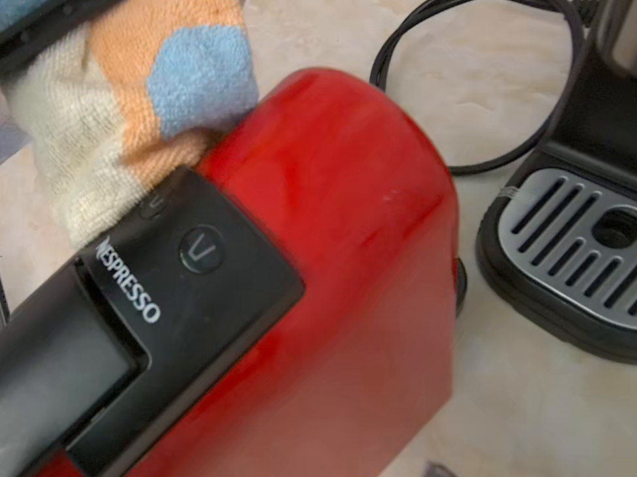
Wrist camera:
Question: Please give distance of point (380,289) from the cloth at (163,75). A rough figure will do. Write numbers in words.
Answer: nine centimetres

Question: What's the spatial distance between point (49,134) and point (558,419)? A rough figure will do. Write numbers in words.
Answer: twenty-eight centimetres

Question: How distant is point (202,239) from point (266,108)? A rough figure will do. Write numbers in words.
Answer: five centimetres

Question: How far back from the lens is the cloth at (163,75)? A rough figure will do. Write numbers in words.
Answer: twelve centimetres

